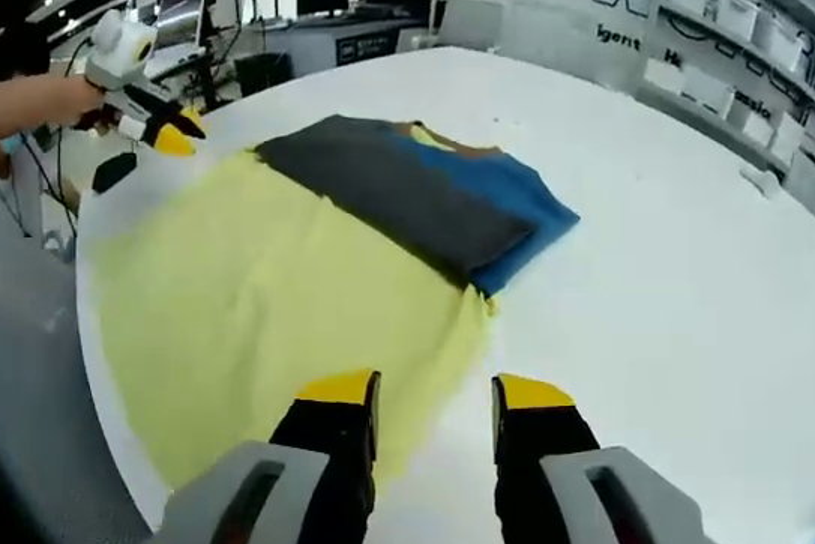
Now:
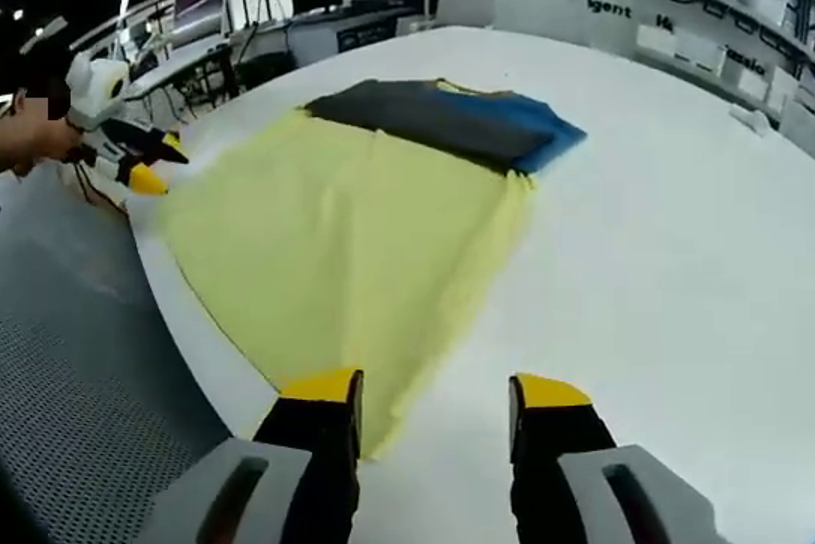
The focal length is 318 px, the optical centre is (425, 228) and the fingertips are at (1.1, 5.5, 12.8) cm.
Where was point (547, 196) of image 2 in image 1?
[512, 315]
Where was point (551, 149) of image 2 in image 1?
[528, 248]
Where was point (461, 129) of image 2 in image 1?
[421, 210]
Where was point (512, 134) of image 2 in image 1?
[482, 224]
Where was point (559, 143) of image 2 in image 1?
[540, 236]
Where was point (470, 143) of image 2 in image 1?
[427, 235]
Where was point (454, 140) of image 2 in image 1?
[409, 227]
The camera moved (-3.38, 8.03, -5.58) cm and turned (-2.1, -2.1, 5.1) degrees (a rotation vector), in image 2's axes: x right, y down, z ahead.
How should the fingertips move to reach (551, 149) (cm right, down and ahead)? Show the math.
Match in image 1: (528, 248)
Lens distortion: too large to triangulate
Depth by eye ≈ 29.9 cm
Right of the camera ≈ 12.8 cm
Down from the camera ≈ -8.0 cm
From the fingertips = (right, down, depth) - fingertips = (12.8, -8.0, 29.9) - (1.1, 5.5, 12.8) = (11.7, -13.5, 17.1) cm
Between the fingers? no
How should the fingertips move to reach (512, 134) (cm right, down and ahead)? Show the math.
Match in image 1: (482, 224)
Lens distortion: too large to triangulate
Depth by eye ≈ 32.2 cm
Right of the camera ≈ 9.4 cm
Down from the camera ≈ -10.1 cm
From the fingertips = (right, down, depth) - fingertips = (9.4, -10.1, 32.2) - (1.1, 5.5, 12.8) = (8.3, -15.6, 19.4) cm
Between the fingers? no
